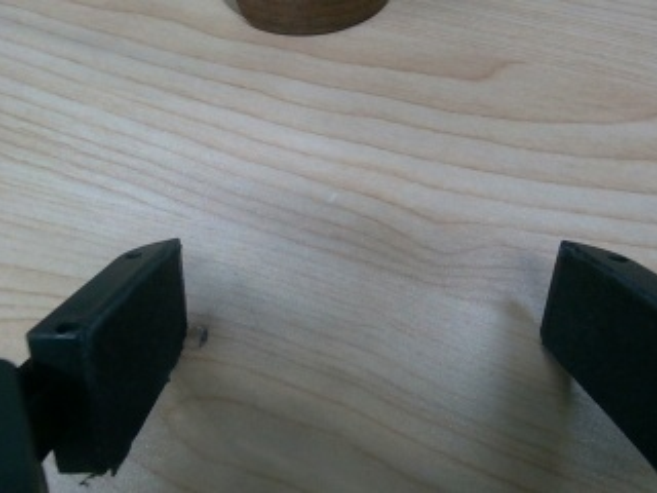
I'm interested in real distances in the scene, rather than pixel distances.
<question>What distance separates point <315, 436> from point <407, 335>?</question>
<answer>3 cm</answer>
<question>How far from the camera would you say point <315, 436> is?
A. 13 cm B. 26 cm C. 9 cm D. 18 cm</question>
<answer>C</answer>
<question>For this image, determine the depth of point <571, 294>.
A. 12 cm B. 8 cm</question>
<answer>B</answer>
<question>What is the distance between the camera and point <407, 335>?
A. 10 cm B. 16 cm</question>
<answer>A</answer>
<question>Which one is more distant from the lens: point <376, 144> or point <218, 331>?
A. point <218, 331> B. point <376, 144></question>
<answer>B</answer>
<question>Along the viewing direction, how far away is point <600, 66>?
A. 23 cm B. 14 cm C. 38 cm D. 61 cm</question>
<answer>B</answer>
